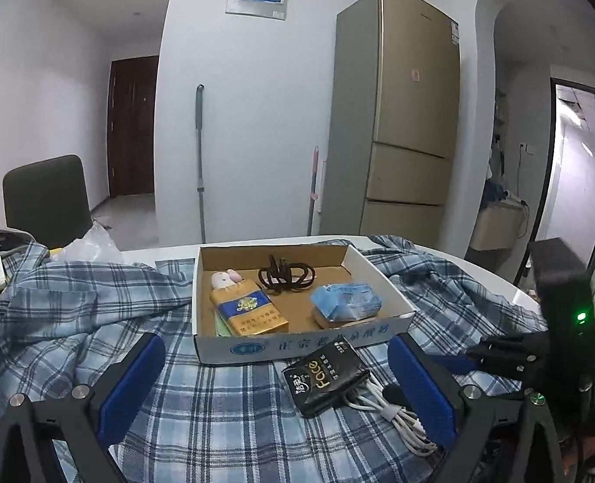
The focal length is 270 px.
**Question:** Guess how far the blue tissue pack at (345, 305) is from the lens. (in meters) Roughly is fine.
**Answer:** Approx. 0.3 meters

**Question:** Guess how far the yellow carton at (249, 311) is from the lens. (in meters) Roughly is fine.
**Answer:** Approx. 0.3 meters

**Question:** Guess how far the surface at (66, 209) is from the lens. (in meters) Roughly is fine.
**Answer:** Approx. 0.7 meters

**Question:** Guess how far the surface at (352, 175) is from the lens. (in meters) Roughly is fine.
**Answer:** Approx. 1.2 meters

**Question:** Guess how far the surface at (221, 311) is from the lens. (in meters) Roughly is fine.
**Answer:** Approx. 0.3 meters

